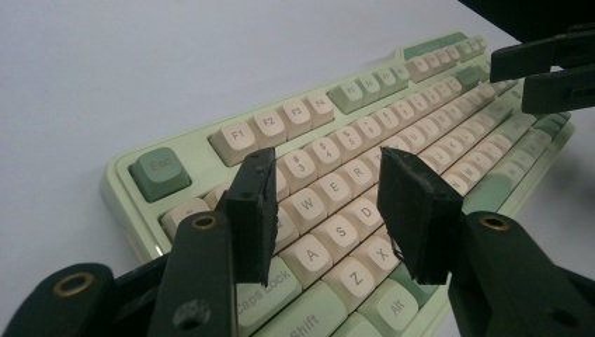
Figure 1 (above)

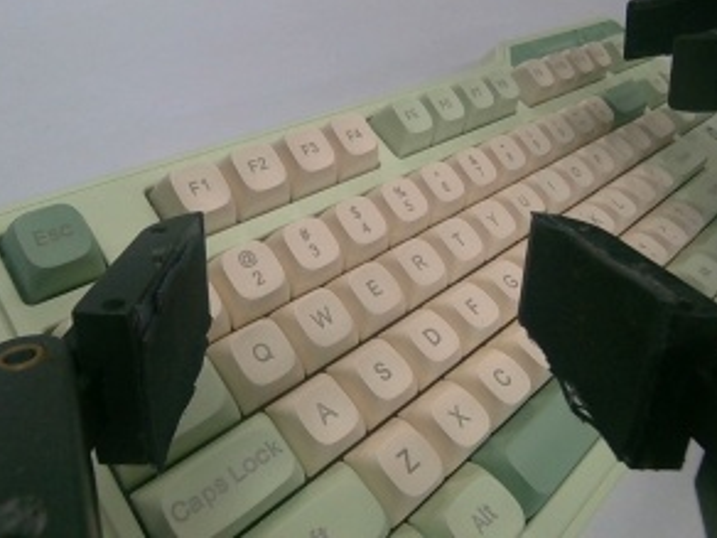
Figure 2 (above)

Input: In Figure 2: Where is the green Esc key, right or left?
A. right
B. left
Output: B
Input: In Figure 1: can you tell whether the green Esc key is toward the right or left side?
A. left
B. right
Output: A
